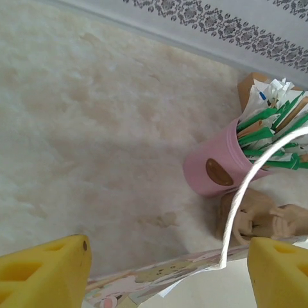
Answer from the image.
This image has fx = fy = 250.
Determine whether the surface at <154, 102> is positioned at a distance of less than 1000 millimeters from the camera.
yes
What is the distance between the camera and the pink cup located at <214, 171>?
16 inches
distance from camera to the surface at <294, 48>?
28 inches
